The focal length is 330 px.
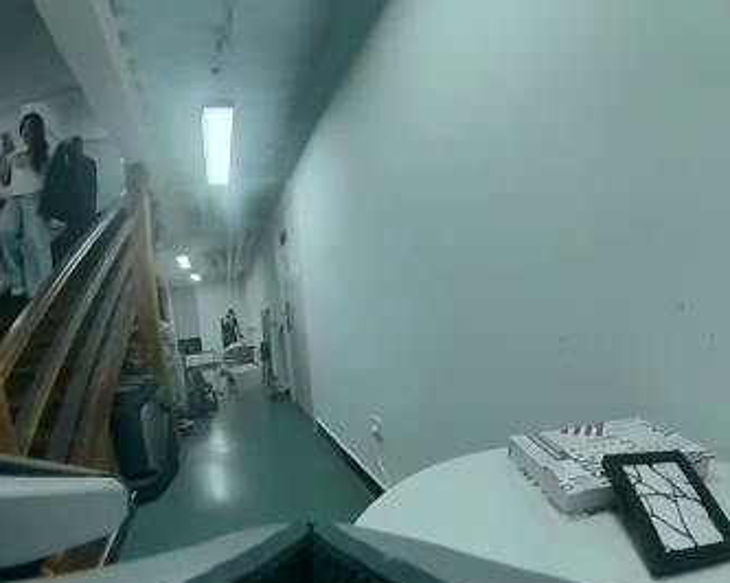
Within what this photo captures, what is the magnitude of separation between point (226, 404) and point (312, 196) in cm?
261.8

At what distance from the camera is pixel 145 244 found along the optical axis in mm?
2153

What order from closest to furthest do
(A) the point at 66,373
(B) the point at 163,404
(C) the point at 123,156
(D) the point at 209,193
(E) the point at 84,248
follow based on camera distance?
(A) the point at 66,373
(E) the point at 84,248
(B) the point at 163,404
(C) the point at 123,156
(D) the point at 209,193

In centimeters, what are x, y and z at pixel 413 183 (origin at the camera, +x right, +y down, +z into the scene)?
(16.6, -37.1, 115.1)

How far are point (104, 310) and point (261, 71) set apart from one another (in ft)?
5.611

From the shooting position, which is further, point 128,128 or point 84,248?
point 128,128

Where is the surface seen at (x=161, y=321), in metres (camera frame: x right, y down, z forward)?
(-1.555, 0.177, 2.249)

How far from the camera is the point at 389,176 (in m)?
1.296

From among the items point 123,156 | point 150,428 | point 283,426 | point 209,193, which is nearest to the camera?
point 150,428

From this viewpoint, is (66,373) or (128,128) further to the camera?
(128,128)

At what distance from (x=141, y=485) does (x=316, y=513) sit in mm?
1022

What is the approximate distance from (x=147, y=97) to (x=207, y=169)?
0.702m

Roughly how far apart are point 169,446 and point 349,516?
4.215 feet

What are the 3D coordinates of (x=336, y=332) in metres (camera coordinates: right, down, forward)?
(-0.169, 0.241, 1.984)

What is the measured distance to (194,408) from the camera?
9.893ft

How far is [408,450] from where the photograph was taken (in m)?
1.232

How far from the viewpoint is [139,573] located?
0.152 ft

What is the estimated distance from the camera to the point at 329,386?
2.159m

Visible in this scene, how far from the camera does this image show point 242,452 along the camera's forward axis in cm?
211.3

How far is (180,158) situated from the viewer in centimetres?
258.0

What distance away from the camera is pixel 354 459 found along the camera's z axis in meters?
1.788

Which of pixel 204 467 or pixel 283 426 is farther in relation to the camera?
pixel 283 426

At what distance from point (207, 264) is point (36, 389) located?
3.508 meters
